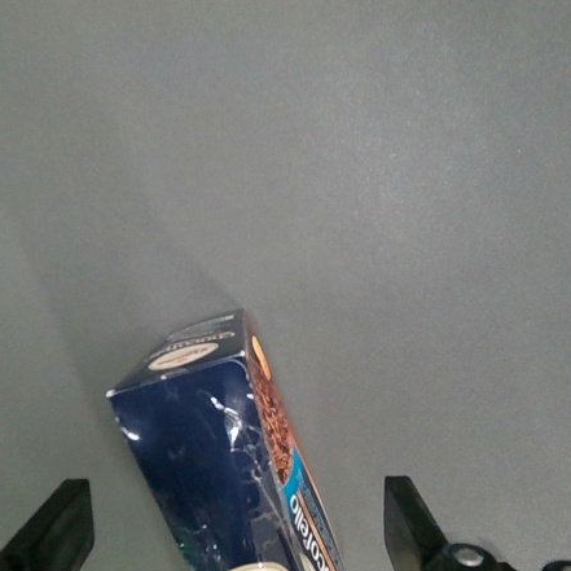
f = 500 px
What's the distance from the claw tips to the box @ column 228, row 453?
a: 7.2 cm b: 3.5 cm
b
